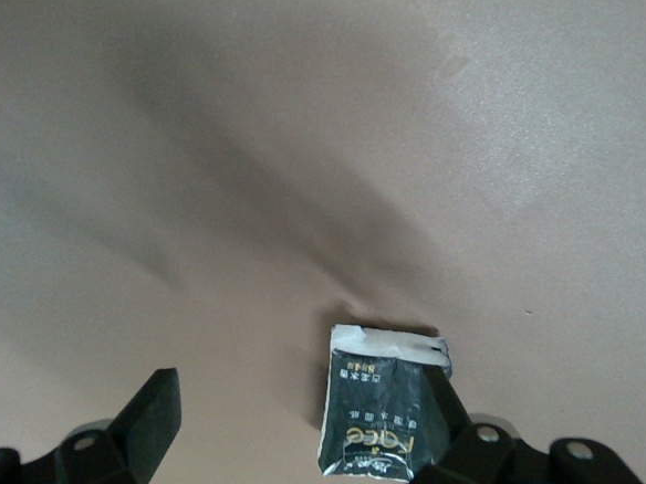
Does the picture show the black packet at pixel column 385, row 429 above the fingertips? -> No.
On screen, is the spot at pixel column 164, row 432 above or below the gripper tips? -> Below.
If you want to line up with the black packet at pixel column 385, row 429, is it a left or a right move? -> Right.
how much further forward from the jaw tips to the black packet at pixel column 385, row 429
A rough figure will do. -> 1 in.
